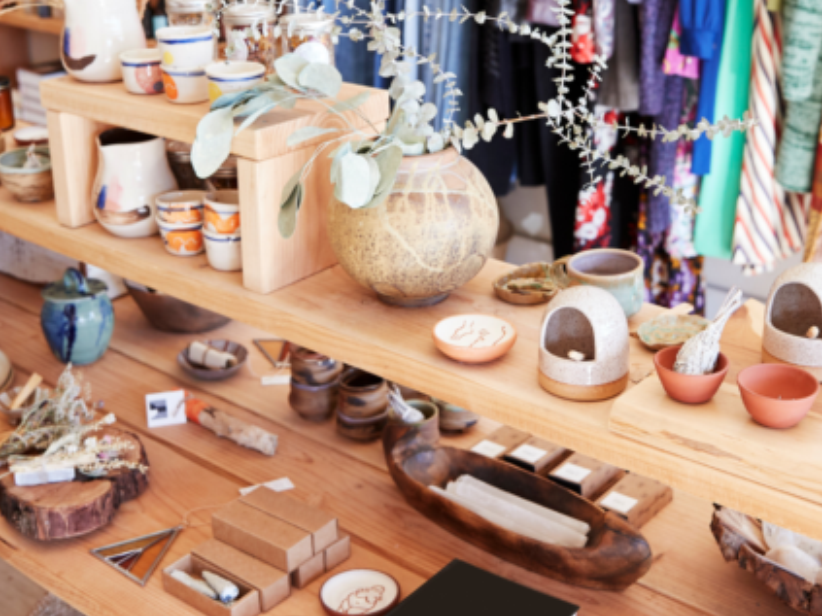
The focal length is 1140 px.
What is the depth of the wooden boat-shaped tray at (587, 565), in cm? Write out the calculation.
Opposite edges: (384, 455), (649, 569)
Real span ≈ 39.5 cm
Apparent span = √((649 - 384)² + (569 - 455)²) = 288 px
Distance = focal length × real span / apparent span = 1140 × 39.5 / 288 = 156.4 cm
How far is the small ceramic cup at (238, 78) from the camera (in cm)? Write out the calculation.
Opposite edges: (208, 89), (264, 67)
Real span ≈ 8.0 cm
Apparent span = √((264 - 208)² + (89 - 67)²) = 60 px
Distance = focal length × real span / apparent span = 1140 × 8.0 / 60 = 152.0 cm
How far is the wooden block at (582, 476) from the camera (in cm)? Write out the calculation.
Opposite edges: (548, 474), (625, 471)
Real span ≈ 11.3 cm
Apparent span = √((625 - 548)² + (474 - 471)²) = 77 px
Distance = focal length × real span / apparent span = 1140 × 11.3 / 77 = 167.3 cm
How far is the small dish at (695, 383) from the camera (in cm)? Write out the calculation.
Opposite edges: (654, 366), (728, 366)
Real span ≈ 7.6 cm
Apparent span = 728 - 654 = 74 px
Distance = focal length × real span / apparent span = 1140 × 7.6 / 74 = 117.1 cm
